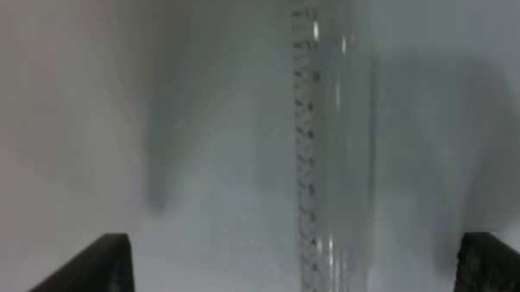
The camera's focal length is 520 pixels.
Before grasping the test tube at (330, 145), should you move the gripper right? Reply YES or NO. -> YES
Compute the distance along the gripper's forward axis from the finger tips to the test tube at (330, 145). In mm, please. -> 14
